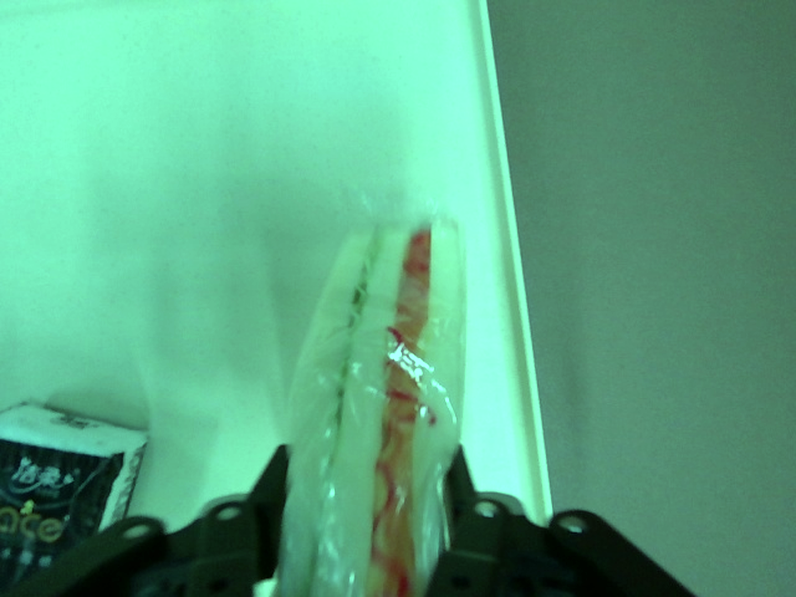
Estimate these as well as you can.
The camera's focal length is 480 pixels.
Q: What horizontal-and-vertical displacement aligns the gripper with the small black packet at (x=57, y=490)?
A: Left by 0.118 m, down by 0.020 m.
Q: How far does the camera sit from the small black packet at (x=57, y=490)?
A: 0.176 m.
